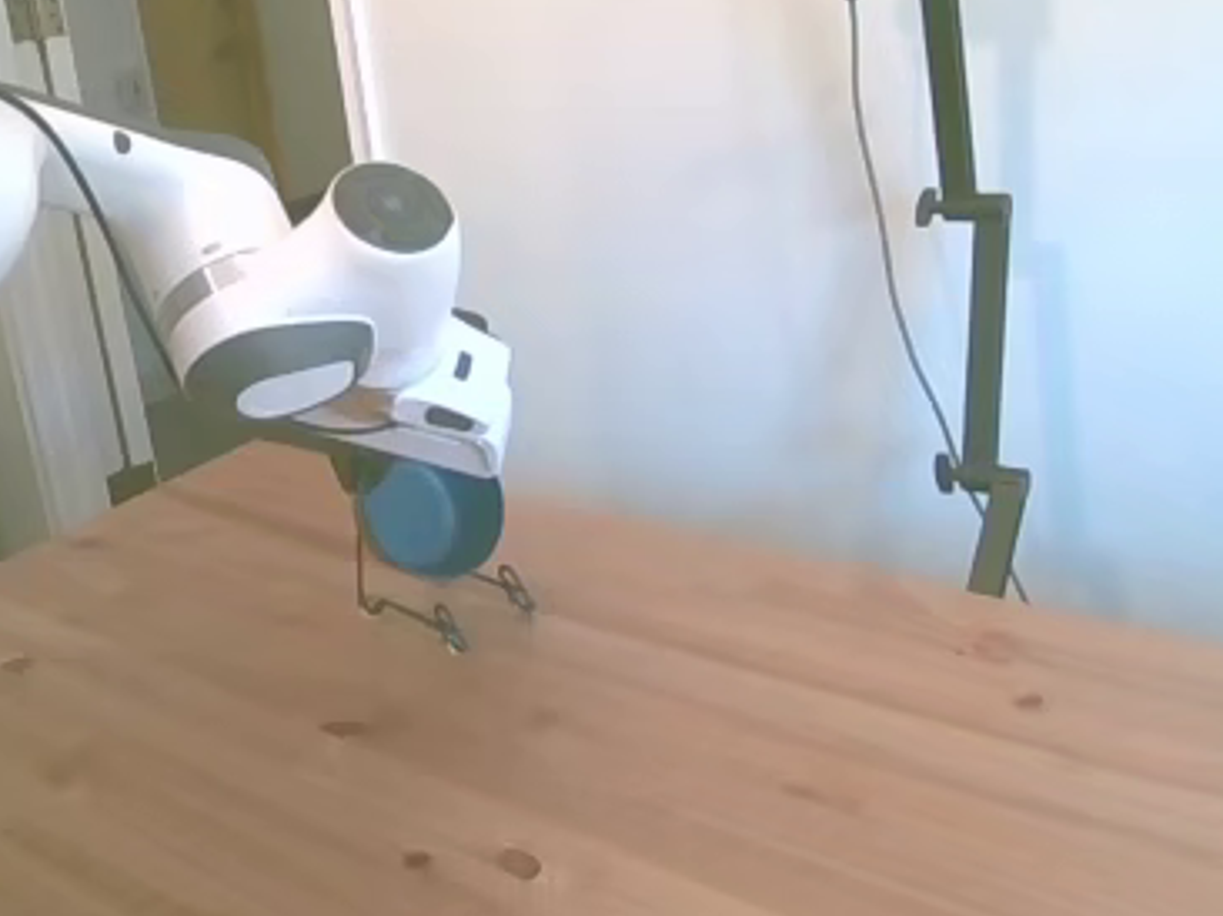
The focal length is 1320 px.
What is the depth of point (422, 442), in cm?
90.0
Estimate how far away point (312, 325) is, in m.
0.722
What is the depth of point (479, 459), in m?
0.898
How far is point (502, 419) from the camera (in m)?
0.872
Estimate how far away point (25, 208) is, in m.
0.577
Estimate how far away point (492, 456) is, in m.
0.882
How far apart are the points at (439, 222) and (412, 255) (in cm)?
2.7
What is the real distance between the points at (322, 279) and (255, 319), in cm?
4.2
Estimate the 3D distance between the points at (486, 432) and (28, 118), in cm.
36.2
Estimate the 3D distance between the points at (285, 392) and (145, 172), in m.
0.148
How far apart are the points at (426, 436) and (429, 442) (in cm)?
0.8
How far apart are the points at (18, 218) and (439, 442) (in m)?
0.393
